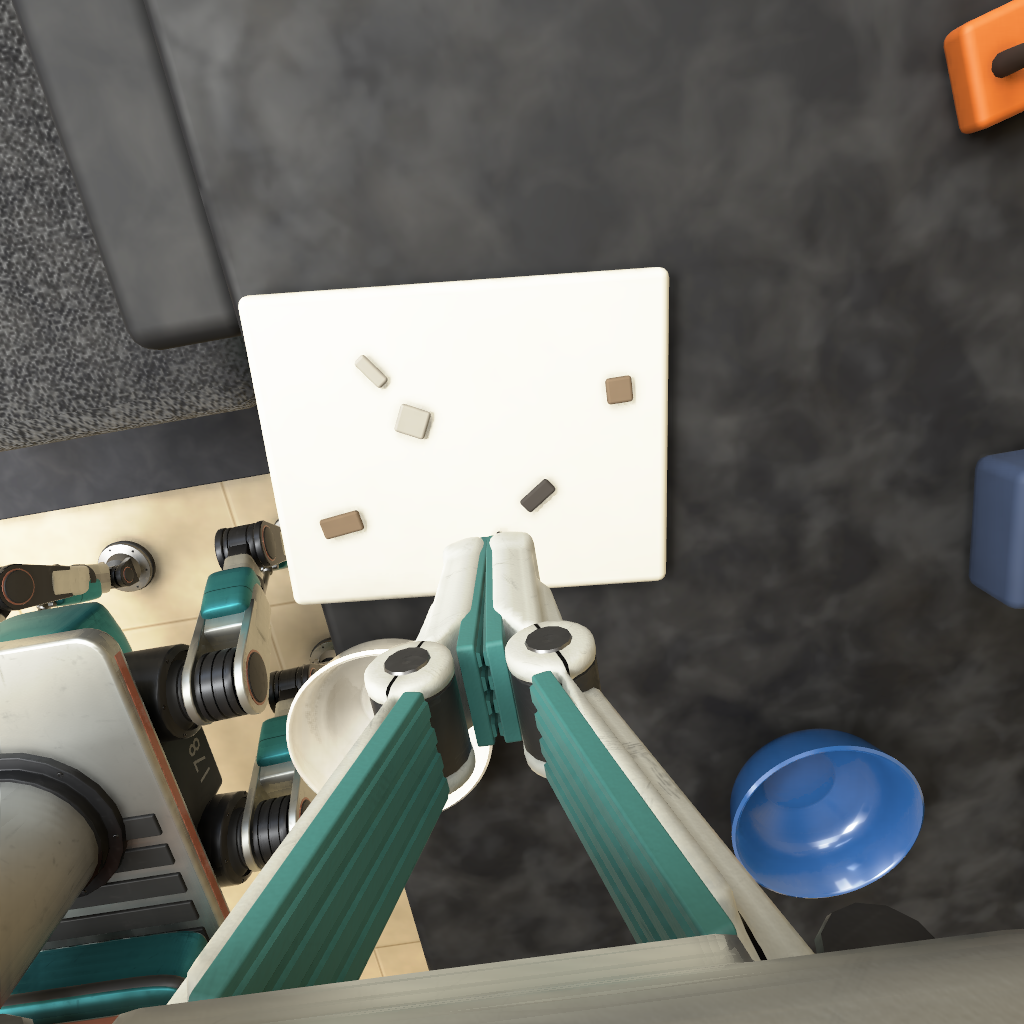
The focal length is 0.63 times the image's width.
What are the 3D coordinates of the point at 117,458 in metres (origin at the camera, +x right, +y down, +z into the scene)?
(-0.683, -0.093, 1.137)

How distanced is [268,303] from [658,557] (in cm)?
27.2

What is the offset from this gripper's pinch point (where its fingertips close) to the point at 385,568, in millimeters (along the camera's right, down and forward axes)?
(-75, 13, 240)

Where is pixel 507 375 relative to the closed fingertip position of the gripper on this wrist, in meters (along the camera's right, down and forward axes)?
(0.002, -0.101, 0.203)

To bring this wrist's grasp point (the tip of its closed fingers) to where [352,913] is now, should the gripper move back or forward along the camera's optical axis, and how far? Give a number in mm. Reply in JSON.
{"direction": "back", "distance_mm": 80}

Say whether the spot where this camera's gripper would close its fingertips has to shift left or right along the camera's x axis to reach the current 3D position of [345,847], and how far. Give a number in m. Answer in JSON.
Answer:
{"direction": "left", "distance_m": 0.018}

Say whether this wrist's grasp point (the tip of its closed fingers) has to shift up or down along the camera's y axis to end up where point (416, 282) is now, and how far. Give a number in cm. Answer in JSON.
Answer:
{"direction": "up", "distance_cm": 15.2}

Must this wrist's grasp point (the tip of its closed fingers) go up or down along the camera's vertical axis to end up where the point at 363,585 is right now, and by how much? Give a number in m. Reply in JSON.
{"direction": "down", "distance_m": 0.024}

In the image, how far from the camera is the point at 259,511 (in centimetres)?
118.6

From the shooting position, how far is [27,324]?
24.39 inches

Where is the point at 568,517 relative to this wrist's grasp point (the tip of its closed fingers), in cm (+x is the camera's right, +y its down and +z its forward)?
(3.9, -1.9, 23.2)

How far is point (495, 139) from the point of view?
13.68 inches

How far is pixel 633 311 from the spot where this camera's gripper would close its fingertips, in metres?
0.246

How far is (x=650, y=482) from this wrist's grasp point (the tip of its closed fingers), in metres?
0.246

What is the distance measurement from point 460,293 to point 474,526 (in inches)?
5.36

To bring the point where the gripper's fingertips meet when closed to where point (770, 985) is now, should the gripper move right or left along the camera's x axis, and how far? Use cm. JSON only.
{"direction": "right", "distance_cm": 2.2}

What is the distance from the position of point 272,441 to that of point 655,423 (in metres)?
0.225

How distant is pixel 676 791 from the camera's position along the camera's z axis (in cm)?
9.2

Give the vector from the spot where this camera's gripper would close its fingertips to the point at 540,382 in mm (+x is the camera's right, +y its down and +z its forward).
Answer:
(21, -97, 205)

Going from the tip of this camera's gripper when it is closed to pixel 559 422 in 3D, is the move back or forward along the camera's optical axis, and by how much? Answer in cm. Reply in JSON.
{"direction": "forward", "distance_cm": 21.3}
